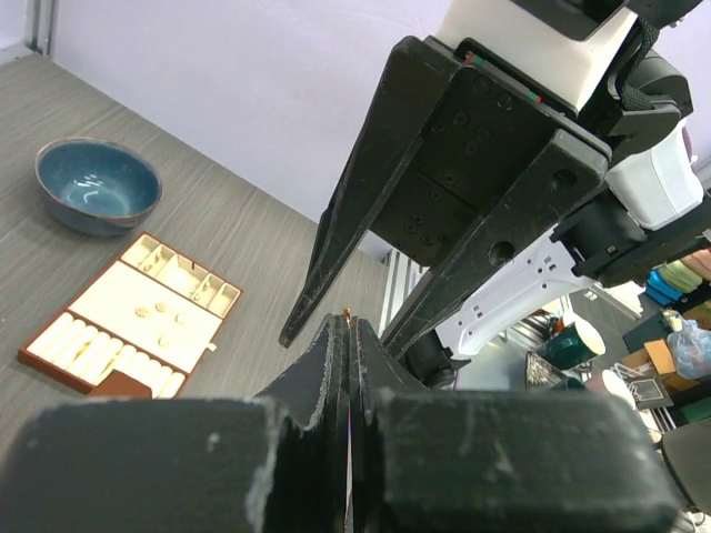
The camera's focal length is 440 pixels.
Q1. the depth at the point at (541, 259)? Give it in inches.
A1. 19.7 in

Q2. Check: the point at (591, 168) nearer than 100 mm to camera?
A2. No

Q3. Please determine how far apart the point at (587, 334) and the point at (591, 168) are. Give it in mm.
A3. 895 mm

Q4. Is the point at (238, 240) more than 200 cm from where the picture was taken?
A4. No

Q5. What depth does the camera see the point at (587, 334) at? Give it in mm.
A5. 915 mm

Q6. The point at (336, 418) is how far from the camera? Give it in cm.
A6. 7.0 cm

